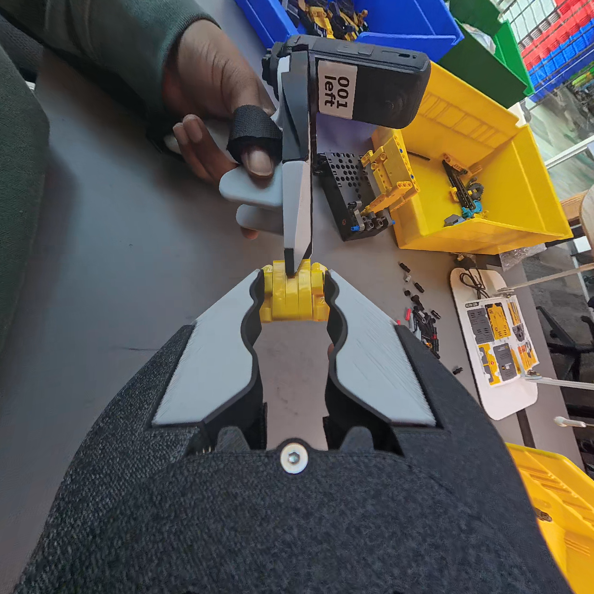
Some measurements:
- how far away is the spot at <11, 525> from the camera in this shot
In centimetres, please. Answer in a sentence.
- The range from the camera to the spot at <11, 525> is 13.7cm.
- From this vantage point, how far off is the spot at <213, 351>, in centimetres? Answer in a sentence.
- Relative to the camera, the spot at <213, 351> sits at a depth of 8.2cm.
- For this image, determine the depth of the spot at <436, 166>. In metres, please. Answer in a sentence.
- The spot at <436, 166> sits 0.450m from the camera.
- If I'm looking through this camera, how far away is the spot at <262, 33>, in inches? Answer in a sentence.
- From the lens, the spot at <262, 33> is about 12.0in away.
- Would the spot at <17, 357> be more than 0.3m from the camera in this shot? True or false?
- false
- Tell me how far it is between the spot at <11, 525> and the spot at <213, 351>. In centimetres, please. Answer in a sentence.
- The vector from the spot at <11, 525> to the spot at <213, 351> has a length of 17.7cm.
